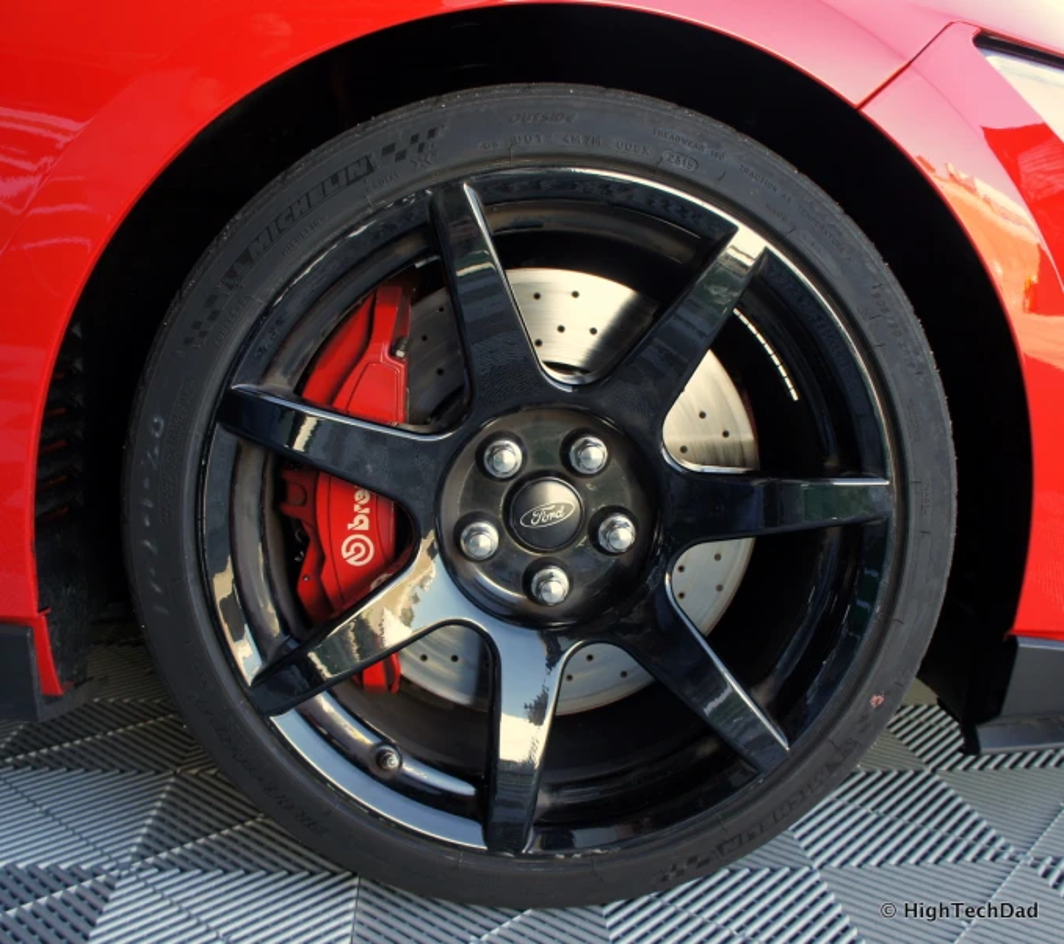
need width of the black tire sidewall
24.6 in
will need to grip the shiny black rim lip, how wide is it
20.9 in
For the brake rotor near (575,353), is its width over 28 in?
no
